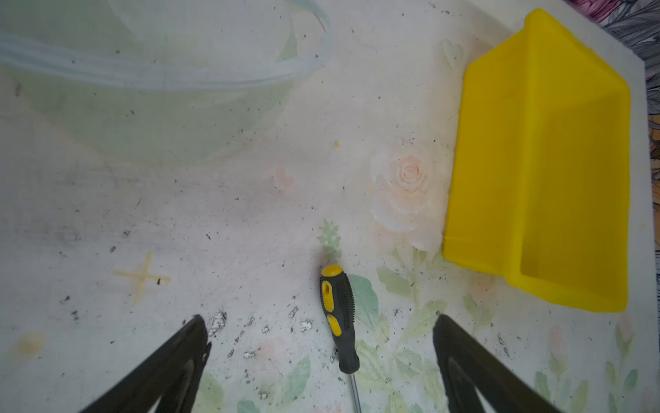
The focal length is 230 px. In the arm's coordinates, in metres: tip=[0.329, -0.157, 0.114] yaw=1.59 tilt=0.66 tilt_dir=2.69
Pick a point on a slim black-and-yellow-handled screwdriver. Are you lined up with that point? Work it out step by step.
Slim black-and-yellow-handled screwdriver: at (338, 302)
Spot straight below the gripper: (278, 280)
Offset right in the image ≈ 0.043 m
Offset up in the image ≈ -0.013 m
Image right, in the arm's axes = (cos(yaw), sin(yaw)) = (cos(1.59), sin(1.59)) = (-0.019, 1.000)
Image up, in the arm's axes = (-sin(yaw), cos(yaw)) = (-1.000, -0.019)
Move = offset right × image right + offset up × image up = 0.043 × (-0.019, 1.000) + (-0.013) × (-1.000, -0.019) = (0.012, 0.043) m
Target = tip + move = (0.329, -0.157) + (0.012, 0.043) = (0.341, -0.114) m
Distance to move = √(0.012² + 0.043²) = 0.045 m
Lined up (within 0.02 m)? 0.045 ≥ 0.02, so no
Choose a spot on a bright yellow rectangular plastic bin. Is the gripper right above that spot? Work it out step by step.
Bright yellow rectangular plastic bin: at (537, 227)
Spot straight below the gripper: (278, 280)
Offset right in the image ≈ 0.343 m
Offset up in the image ≈ 0.040 m
Image right, in the arm's axes = (cos(yaw), sin(yaw)) = (cos(1.59), sin(1.59)) = (-0.019, 1.000)
Image up, in the arm's axes = (-sin(yaw), cos(yaw)) = (-1.000, -0.019)
Move = offset right × image right + offset up × image up = 0.343 × (-0.019, 1.000) + 0.040 × (-1.000, -0.019) = (-0.047, 0.342) m
Target = tip + move = (0.329, -0.157) + (-0.047, 0.342) = (0.282, 0.185) m
Distance to move = √((-0.047)² + 0.342²) = 0.345 m
Lined up (within 0.02 m)? 0.345 ≥ 0.02, so no
